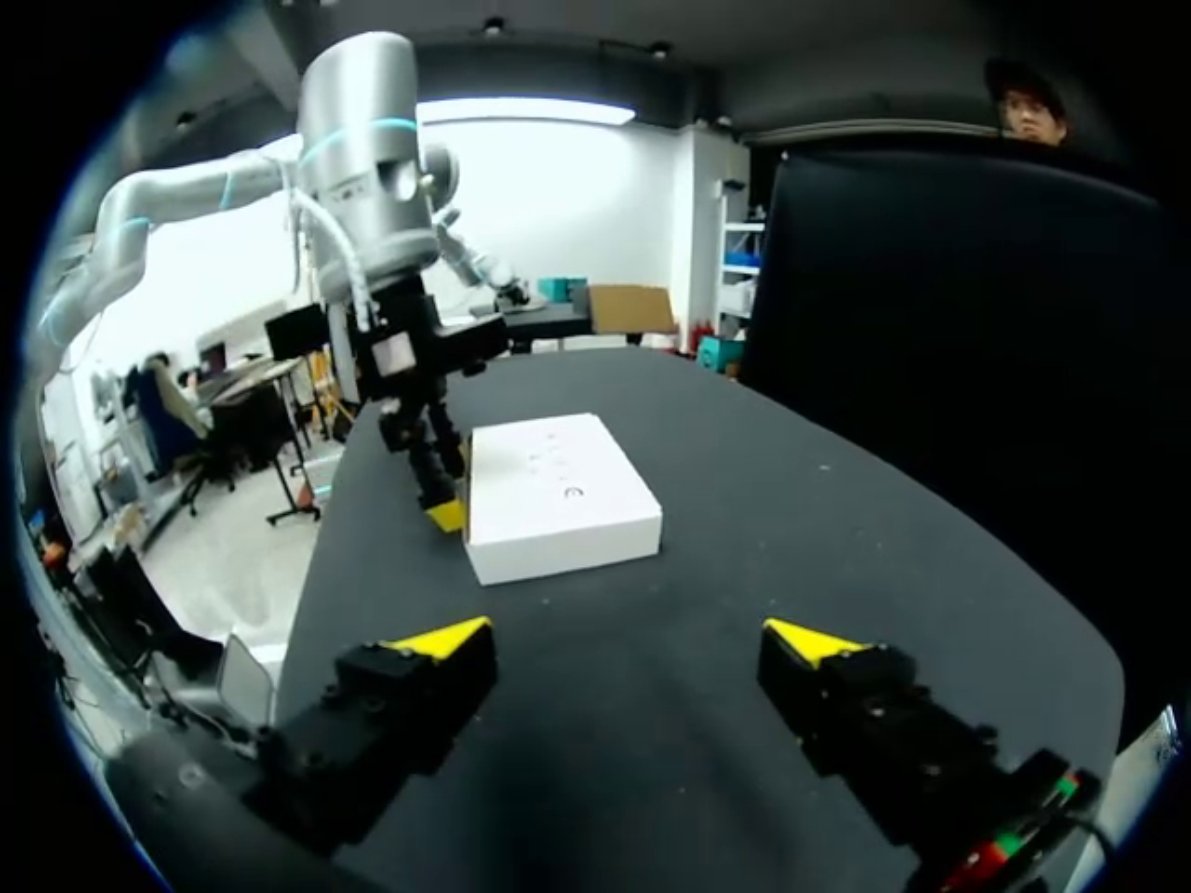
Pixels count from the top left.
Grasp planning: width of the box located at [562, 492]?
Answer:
About 14.2 cm across.
